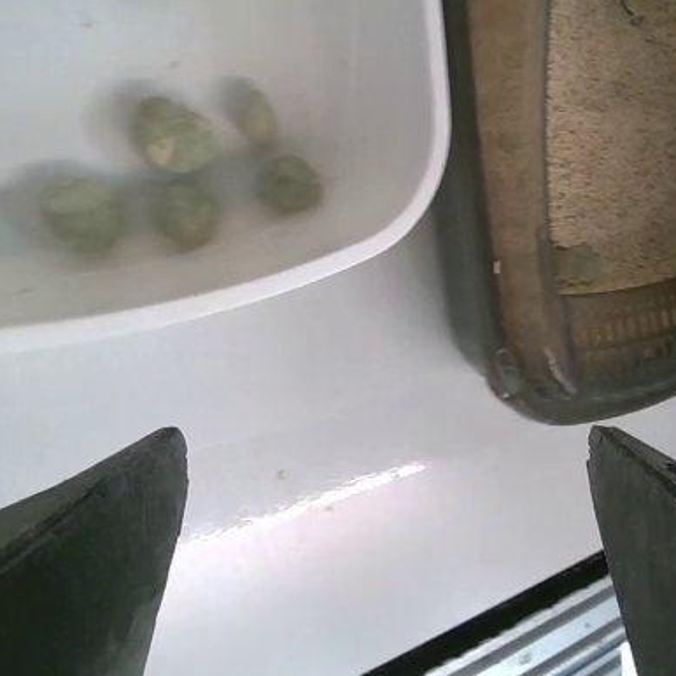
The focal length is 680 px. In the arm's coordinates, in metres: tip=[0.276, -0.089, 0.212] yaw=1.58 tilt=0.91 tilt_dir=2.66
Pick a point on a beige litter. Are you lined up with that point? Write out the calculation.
Beige litter: at (622, 6)
Going straight down, the gripper lands at: (169, 362)
Gap right in the picture ≈ 0.304 m
Gap up in the picture ≈ 0.220 m
Picture right, in the arm's axes = (cos(yaw), sin(yaw)) = (cos(1.58), sin(1.58)) = (-0.009, 1.000)
Picture up, in the arm's axes = (-sin(yaw), cos(yaw)) = (-1.000, -0.009)
Move = gap right × picture right + gap up × picture up = 0.304 × (-0.009, 1.000) + 0.220 × (-1.000, -0.009) = (-0.223, 0.302) m
New position = tip + move = (0.276, -0.089) + (-0.223, 0.302) = (0.053, 0.213) m
Length of the move = √((-0.223)² + 0.302²) = 0.375 m
Lined up (within 0.02 m)? 0.375 ≥ 0.02, so no
